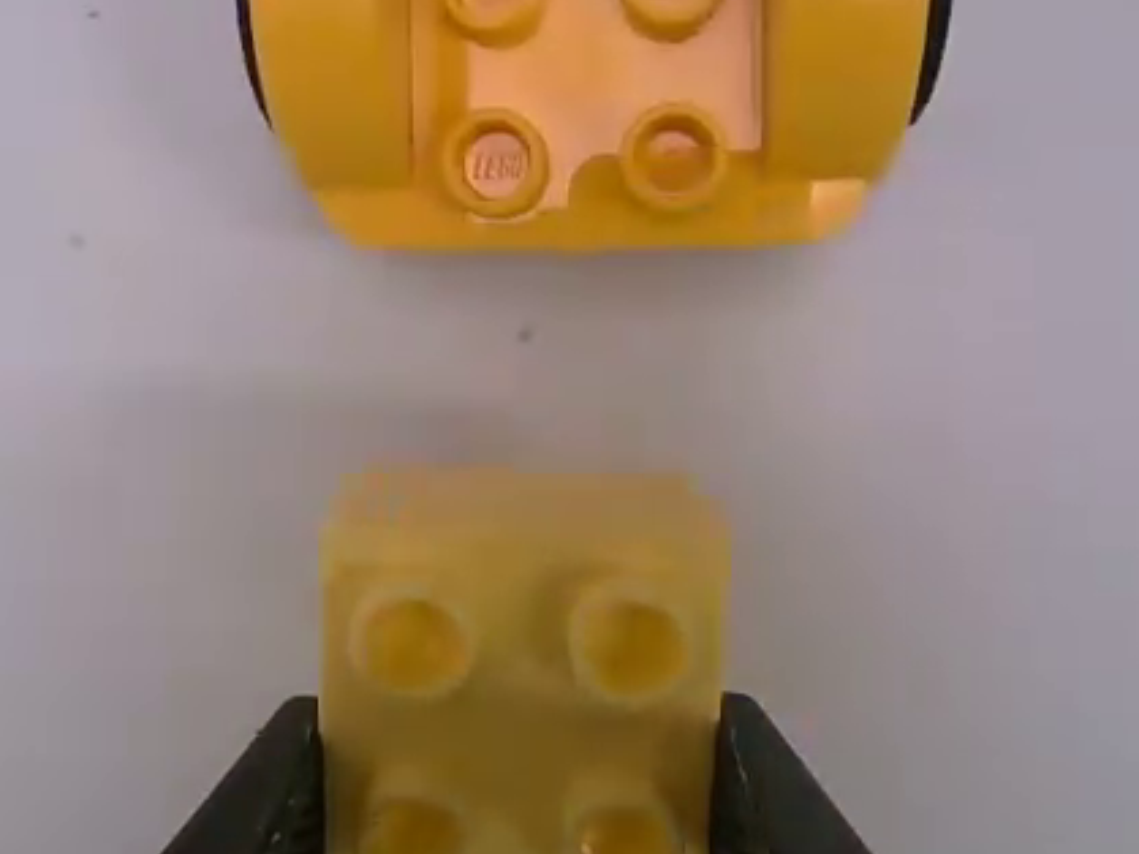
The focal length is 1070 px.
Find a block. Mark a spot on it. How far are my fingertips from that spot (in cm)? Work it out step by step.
Where the fingertips would meet: pixel (499, 760), depth ≈ 9.5 cm
Block: pixel (520, 664), depth ≈ 8.6 cm
Forward = object depth - fingertip depth = 8.6 - 9.5 = -0.9 cm
Right of the fingertips ≈ 0.2 cm
Down from the fingertips ≈ -1.1 cm
Distance = sqrt(forward^2 + right^2 + down^2) = sqrt((-0.9)^2 + 0.2^2 + (-1.1)^2) = 1.4 cm
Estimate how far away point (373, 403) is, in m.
0.124
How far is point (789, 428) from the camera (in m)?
0.118
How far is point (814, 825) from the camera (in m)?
0.069
